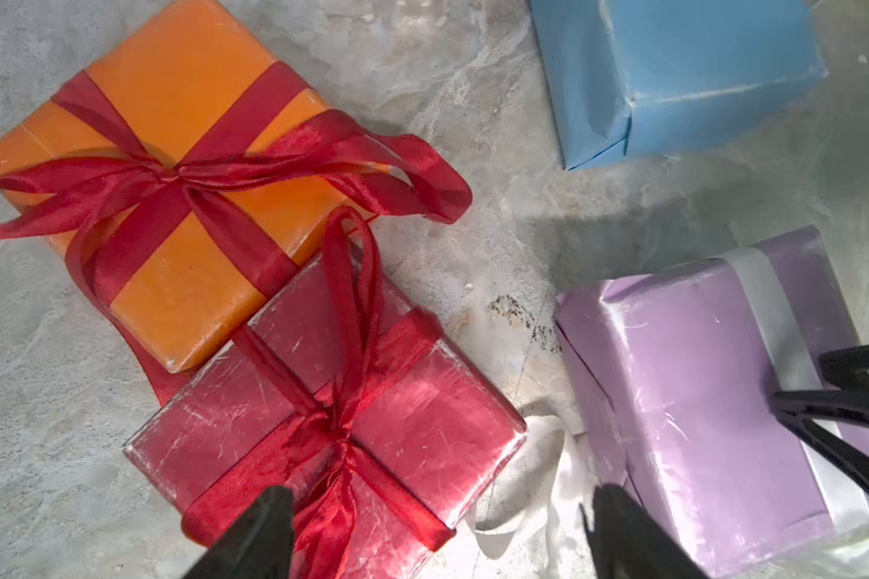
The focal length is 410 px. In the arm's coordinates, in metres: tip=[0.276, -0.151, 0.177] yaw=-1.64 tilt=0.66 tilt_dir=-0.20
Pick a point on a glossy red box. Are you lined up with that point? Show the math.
Glossy red box: pixel (420, 444)
Going straight down, the gripper lands at: (420, 425)
Gap right in the image ≈ 0.000 m
Gap up in the image ≈ -0.008 m
Image right, in the arm's axes = (cos(yaw), sin(yaw)) = (cos(-1.64), sin(-1.64)) = (-0.069, -0.998)
Image up, in the arm's axes = (-sin(yaw), cos(yaw)) = (0.998, -0.069)
Move = gap right × image right + gap up × image up = 0.000 × (-0.069, -0.998) + (-0.008) × (0.998, -0.069) = (-0.008, 0.001) m
New position = tip + move = (0.276, -0.151) + (-0.008, 0.001) = (0.268, -0.150) m
Distance to move = √((-0.008)² + 0.001²) = 0.008 m
Lined up (within 0.02 m)? 0.008 < 0.02, so yes
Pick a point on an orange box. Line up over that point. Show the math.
Orange box: pixel (197, 49)
Going straight down, the gripper lands at: (420, 425)
Gap right in the image ≈ -0.113 m
Gap up in the image ≈ 0.173 m
Image right, in the arm's axes = (cos(yaw), sin(yaw)) = (cos(-1.64), sin(-1.64)) = (-0.069, -0.998)
Image up, in the arm's axes = (-sin(yaw), cos(yaw)) = (0.998, -0.069)
Move = gap right × image right + gap up × image up = -0.113 × (-0.069, -0.998) + 0.173 × (0.998, -0.069) = (0.180, 0.101) m
New position = tip + move = (0.276, -0.151) + (0.180, 0.101) = (0.456, -0.050) m
Distance to move = √(0.180² + 0.101²) = 0.206 m
Lined up already (within 0.02 m)? 0.206 ≥ 0.02, so no
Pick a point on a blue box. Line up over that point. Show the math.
Blue box: pixel (673, 25)
Going straight down, the gripper lands at: (420, 425)
Gap right in the image ≈ 0.142 m
Gap up in the image ≈ 0.201 m
Image right, in the arm's axes = (cos(yaw), sin(yaw)) = (cos(-1.64), sin(-1.64)) = (-0.069, -0.998)
Image up, in the arm's axes = (-sin(yaw), cos(yaw)) = (0.998, -0.069)
Move = gap right × image right + gap up × image up = 0.142 × (-0.069, -0.998) + 0.201 × (0.998, -0.069) = (0.191, -0.156) m
New position = tip + move = (0.276, -0.151) + (0.191, -0.156) = (0.467, -0.307) m
Distance to move = √(0.191² + (-0.156)²) = 0.247 m
Lined up already (within 0.02 m)? 0.247 ≥ 0.02, so no
